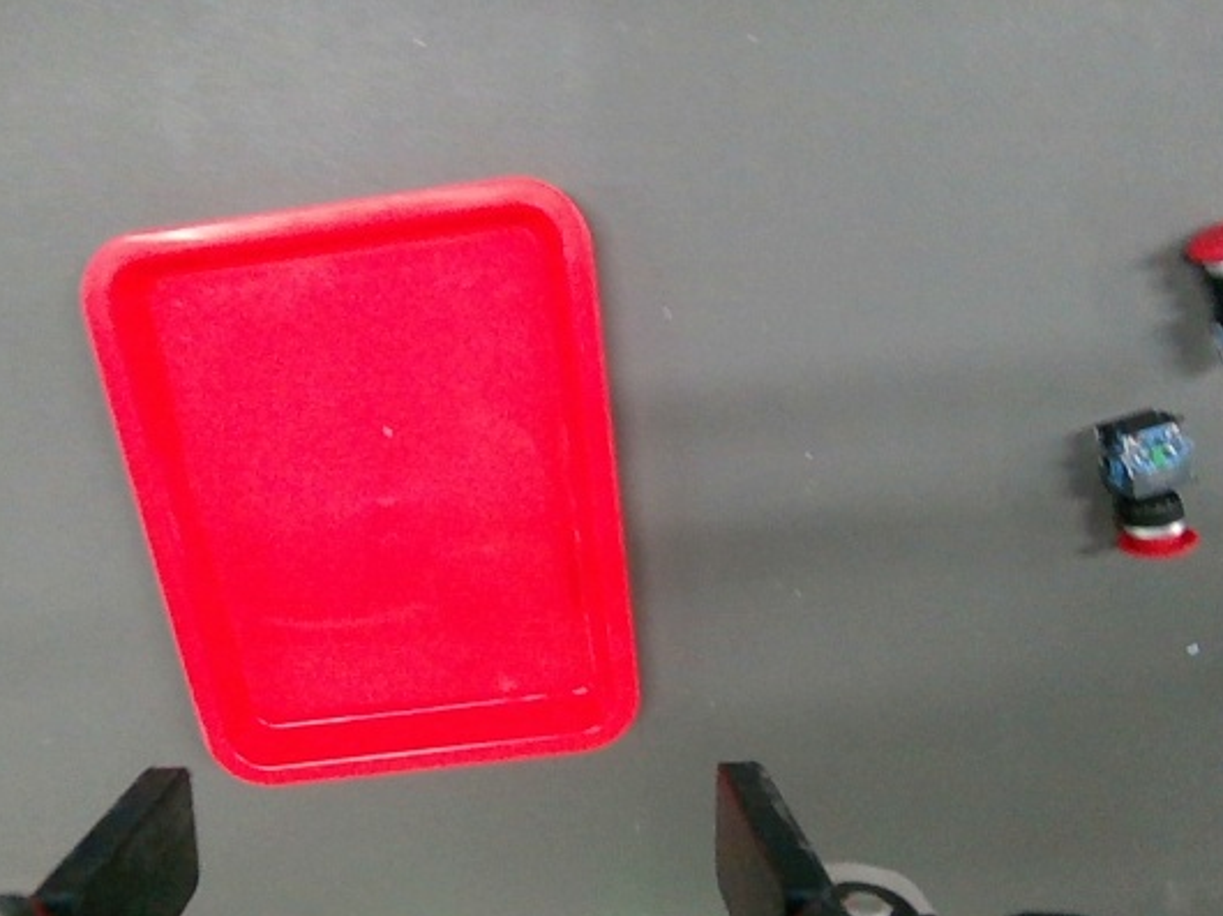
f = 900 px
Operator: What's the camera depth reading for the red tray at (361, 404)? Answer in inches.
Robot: 20
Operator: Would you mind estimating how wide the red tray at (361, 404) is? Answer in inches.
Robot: 10
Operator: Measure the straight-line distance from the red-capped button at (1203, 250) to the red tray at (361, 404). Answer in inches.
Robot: 18
